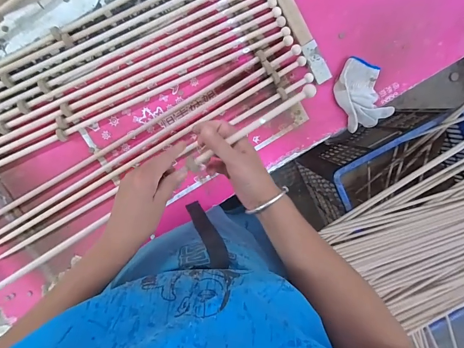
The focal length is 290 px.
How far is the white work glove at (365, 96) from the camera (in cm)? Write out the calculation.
Endpoints: (348, 58), (373, 126)
True size ≈ 14.4 cm
Size in pixels = √((373 - 348)² + (126 - 58)²) = 72 px
Depth = focal length × true size / size in pixels = 290 × 14.4 / 72 = 58.0 cm
